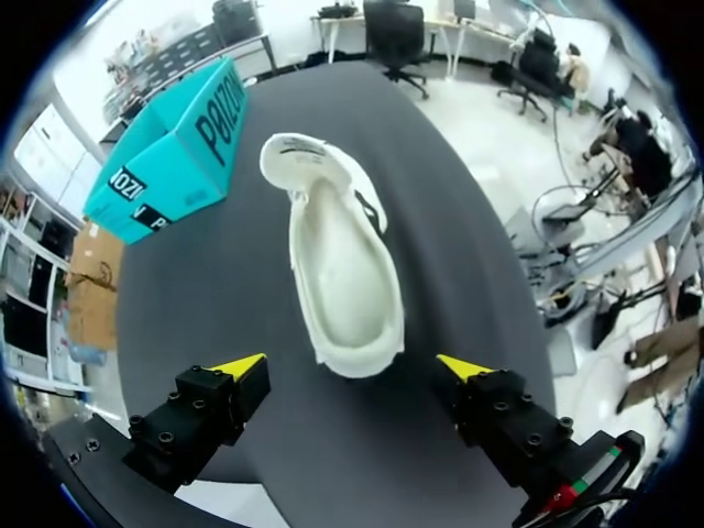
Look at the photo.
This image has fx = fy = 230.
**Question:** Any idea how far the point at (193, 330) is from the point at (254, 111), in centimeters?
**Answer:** ~49.9 cm

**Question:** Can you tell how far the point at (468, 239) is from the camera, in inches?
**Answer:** It's 11.0 in away.

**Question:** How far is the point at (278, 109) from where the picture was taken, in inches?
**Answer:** Depth: 16.4 in.

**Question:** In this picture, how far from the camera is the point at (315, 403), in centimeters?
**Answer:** I'd say 22.3 cm.

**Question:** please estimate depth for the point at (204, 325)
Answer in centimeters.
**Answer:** I'd estimate 26.0 cm.

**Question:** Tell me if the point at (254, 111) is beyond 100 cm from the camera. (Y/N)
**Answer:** N

